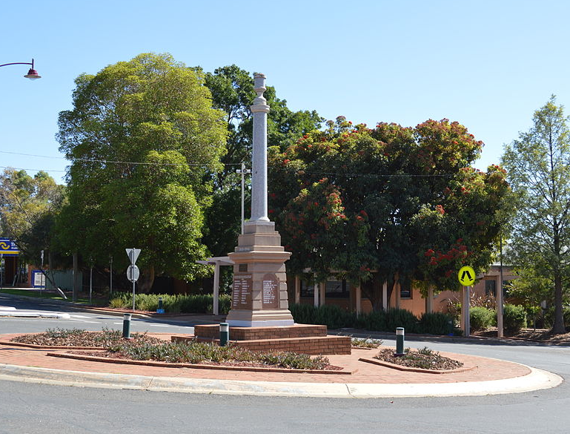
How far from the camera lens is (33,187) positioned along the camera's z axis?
76.9m

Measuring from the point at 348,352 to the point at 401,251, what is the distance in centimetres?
1367

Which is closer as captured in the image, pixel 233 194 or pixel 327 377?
pixel 327 377

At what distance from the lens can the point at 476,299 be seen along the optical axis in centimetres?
3710

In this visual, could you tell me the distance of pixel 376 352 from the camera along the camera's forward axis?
1688 centimetres

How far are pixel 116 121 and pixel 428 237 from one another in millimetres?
21215

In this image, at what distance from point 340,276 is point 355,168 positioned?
5239 millimetres

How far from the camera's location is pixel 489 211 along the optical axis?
2888 cm

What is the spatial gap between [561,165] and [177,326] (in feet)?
59.9

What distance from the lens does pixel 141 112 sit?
3866cm

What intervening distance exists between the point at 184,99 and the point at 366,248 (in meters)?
17.2

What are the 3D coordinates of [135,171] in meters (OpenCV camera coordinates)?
(-8.83, -2.71, 38.19)

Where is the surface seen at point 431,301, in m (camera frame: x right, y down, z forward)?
(7.00, 4.05, 31.09)

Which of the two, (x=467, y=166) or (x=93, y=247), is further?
(x=93, y=247)

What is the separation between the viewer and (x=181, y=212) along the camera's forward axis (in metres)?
37.3

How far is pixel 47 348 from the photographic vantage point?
14.4m

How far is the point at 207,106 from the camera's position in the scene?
40.4 m

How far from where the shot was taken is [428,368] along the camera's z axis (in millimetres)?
13901

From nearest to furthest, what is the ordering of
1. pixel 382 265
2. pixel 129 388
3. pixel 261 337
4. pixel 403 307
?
pixel 129 388 < pixel 261 337 < pixel 382 265 < pixel 403 307

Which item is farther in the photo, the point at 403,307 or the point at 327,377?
the point at 403,307

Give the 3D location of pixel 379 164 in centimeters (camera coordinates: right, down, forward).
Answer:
(444, -248, 3057)

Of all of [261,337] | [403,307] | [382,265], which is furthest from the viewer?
[403,307]

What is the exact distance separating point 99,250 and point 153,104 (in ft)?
31.6
